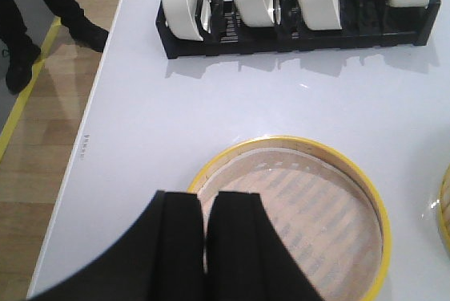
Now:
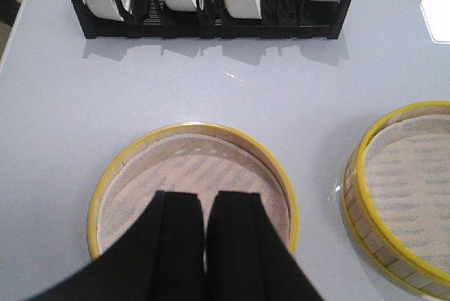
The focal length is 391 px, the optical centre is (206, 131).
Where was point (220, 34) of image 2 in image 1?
[298, 47]
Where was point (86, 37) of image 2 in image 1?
[168, 57]
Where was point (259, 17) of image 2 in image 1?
[339, 27]
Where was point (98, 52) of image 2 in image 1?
[180, 71]
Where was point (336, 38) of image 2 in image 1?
[424, 44]
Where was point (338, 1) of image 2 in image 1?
[425, 6]
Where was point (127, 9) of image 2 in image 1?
[206, 28]
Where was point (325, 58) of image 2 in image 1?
[413, 66]
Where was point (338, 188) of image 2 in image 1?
[433, 204]
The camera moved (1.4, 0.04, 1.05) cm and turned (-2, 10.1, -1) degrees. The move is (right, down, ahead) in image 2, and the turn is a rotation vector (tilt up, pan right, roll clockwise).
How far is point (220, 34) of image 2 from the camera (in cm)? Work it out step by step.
In image 1: (298, 47)
Lens distortion: small
With the camera's turn undone = (298, 47) rotated by (2, -10.1, 1) degrees = (229, 36)
Disparity in x = 229 - 220 = 9 px, too small to triangulate
Depth by eye ≈ 62.5 cm
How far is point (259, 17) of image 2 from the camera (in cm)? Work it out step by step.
In image 1: (339, 27)
Lens distortion: small
With the camera's turn undone = (339, 27) rotated by (2, -10.1, 1) degrees = (268, 19)
Disparity in x = 268 - 259 = 9 px, too small to triangulate
Depth by eye ≈ 59.9 cm
